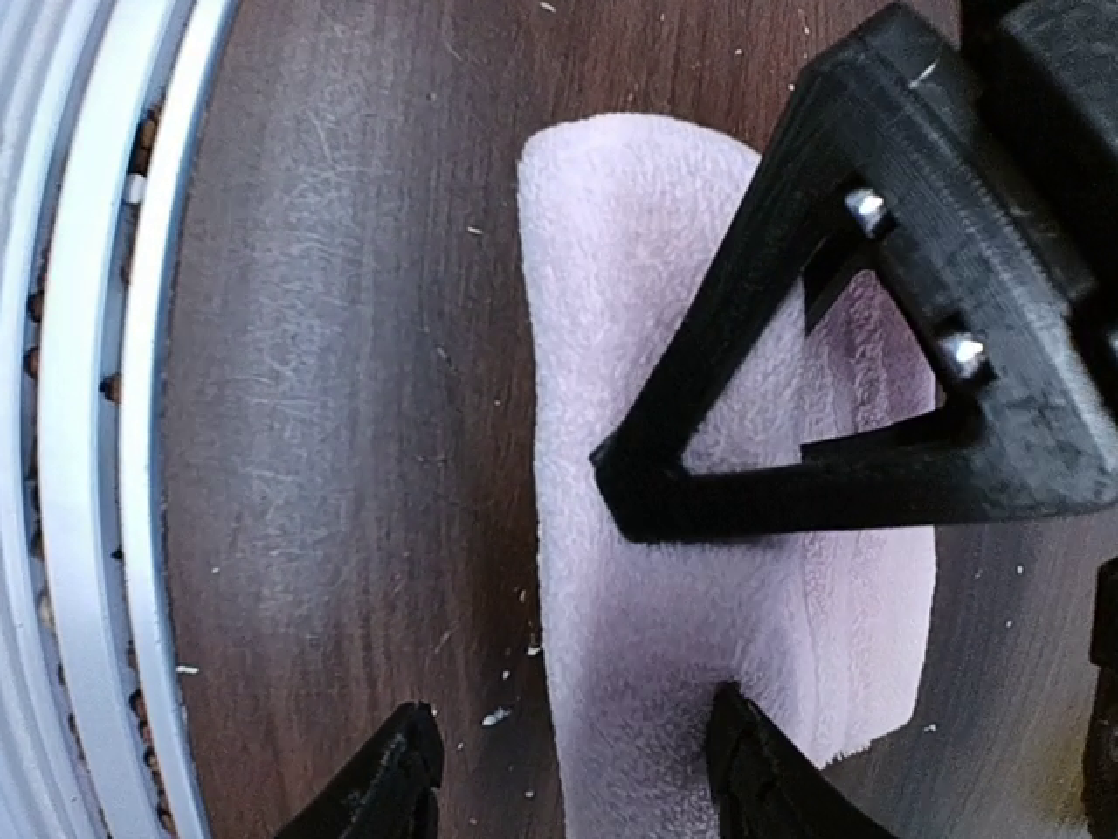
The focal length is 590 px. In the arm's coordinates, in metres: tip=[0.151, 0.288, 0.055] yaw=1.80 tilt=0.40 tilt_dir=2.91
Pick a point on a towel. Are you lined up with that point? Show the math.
Towel: pixel (676, 619)
Where the gripper would land: (569, 711)
Gap right in the image ≈ 0.019 m
Gap up in the image ≈ 0.018 m
Image right, in the arm's axes = (cos(yaw), sin(yaw)) = (cos(1.80), sin(1.80)) = (-0.227, 0.974)
Image up, in the arm's axes = (-sin(yaw), cos(yaw)) = (-0.974, -0.227)
Move = gap right × image right + gap up × image up = 0.019 × (-0.227, 0.974) + 0.018 × (-0.974, -0.227) = (-0.022, 0.014) m
Goal = tip + move = (0.151, 0.288) + (-0.022, 0.014) = (0.129, 0.302) m
Distance to move = √((-0.022)² + 0.014²) = 0.026 m
Lined up (within 0.02 m)? 0.026 ≥ 0.02, so no
